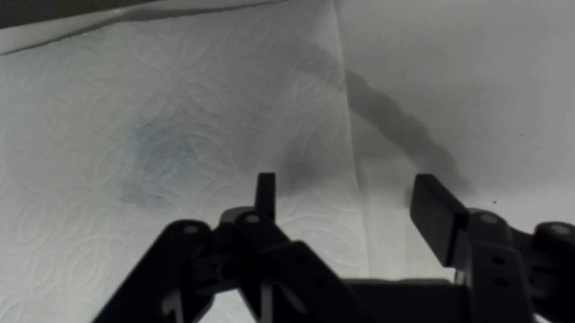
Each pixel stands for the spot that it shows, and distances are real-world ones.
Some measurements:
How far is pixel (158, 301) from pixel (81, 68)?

6.4 inches.

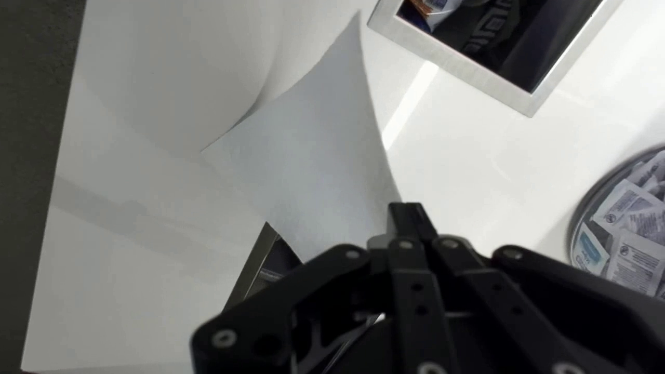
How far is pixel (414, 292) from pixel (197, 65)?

11.7 inches.

